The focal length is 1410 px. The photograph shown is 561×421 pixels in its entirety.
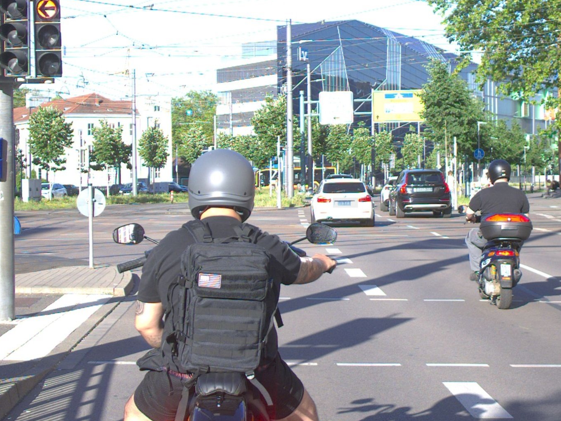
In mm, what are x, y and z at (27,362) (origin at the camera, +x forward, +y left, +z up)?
(11162, 2004, -1199)

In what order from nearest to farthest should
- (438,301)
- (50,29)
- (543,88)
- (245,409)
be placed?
(245,409) → (50,29) → (438,301) → (543,88)

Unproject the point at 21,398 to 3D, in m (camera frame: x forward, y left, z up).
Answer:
(9.05, 1.66, -1.20)

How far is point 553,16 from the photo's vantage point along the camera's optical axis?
6527 cm

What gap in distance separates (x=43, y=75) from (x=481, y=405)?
618 centimetres

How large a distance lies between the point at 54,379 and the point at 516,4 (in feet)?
196

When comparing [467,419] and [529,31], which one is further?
[529,31]

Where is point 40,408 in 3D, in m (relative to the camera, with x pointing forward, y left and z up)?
(9.03, 1.54, -1.26)

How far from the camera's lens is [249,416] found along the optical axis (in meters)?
4.98

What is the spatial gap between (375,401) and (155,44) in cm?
3883

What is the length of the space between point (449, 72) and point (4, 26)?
62318mm

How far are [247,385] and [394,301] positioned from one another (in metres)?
12.0

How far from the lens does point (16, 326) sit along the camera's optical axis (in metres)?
13.7

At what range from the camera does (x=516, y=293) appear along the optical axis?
51.6 feet

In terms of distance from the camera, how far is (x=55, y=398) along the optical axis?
9.45m

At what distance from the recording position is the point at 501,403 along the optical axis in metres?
9.52

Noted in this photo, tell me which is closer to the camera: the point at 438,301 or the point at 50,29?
the point at 50,29

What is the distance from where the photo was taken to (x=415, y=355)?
12.1 meters

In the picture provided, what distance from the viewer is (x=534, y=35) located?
67.9 m

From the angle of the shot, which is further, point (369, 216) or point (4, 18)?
point (369, 216)

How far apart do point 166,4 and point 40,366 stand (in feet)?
73.6

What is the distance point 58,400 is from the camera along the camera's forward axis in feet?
31.1

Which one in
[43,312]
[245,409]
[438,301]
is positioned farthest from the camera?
[438,301]
